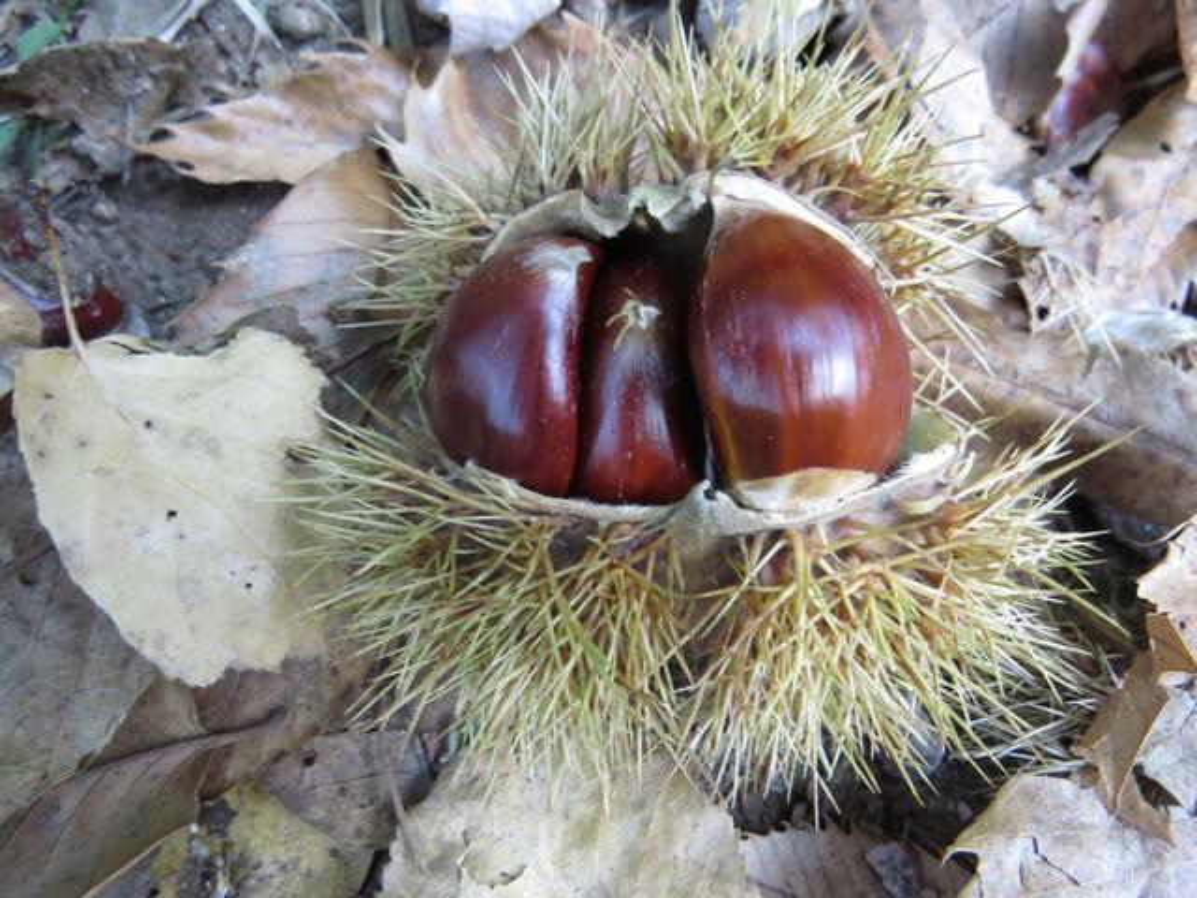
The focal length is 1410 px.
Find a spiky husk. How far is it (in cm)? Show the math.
Position in the image: (764, 595)
Opposite edges: (533, 79), (825, 781)
Span in the image = √((825 - 533)² + (781 - 79)²) = 760 px
Actual span ≈ 9.0 cm
Depth = focal length · actual span / span in the image = 1410 · 9.0 / 760 = 16.7 cm
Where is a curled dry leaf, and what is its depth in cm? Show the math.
Position in the image: (176, 492)
Opposite edges: (113, 339), (244, 665)
Span in the image = √((244 - 113)² + (665 - 339)²) = 351 px
Actual span ≈ 4.3 cm
Depth = focal length · actual span / span in the image = 1410 · 4.3 / 351 = 17.3 cm
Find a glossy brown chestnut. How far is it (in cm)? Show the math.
Position in the image: (795, 352)
Opposite edges: (747, 214), (835, 466)
Span in the image = √((835 - 747)² + (466 - 214)²) = 267 px
Actual span ≈ 2.9 cm
Depth = focal length · actual span / span in the image = 1410 · 2.9 / 267 = 15.3 cm
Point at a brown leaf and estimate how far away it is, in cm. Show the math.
Position in the image: (292, 120)
Opposite edges: (143, 152), (408, 77)
Span in the image = √((408 - 143)² + (152 - 77)²) = 275 px
Actual span ≈ 4.1 cm
Depth = focal length · actual span / span in the image = 1410 · 4.1 / 275 = 21.0 cm
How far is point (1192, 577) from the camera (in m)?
0.184
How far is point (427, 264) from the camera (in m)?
0.179
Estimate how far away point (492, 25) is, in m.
0.209
